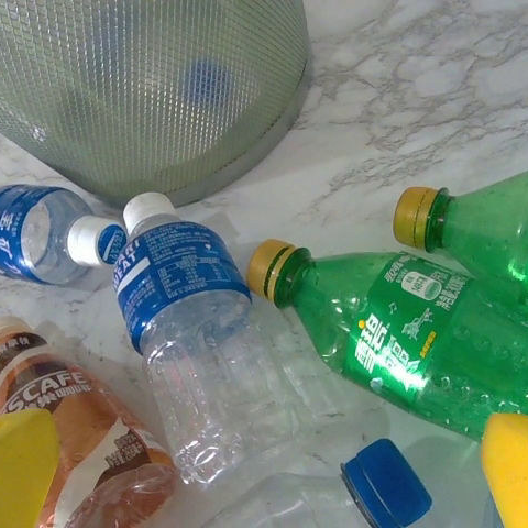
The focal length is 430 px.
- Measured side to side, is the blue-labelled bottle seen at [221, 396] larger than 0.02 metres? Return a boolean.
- true
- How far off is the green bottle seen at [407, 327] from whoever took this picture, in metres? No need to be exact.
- Depth: 0.16 metres.
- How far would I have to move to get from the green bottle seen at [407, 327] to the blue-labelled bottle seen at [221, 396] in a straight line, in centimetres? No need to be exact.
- roughly 8 centimetres
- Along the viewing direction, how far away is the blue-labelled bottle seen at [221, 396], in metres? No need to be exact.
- 0.17 metres, roughly.
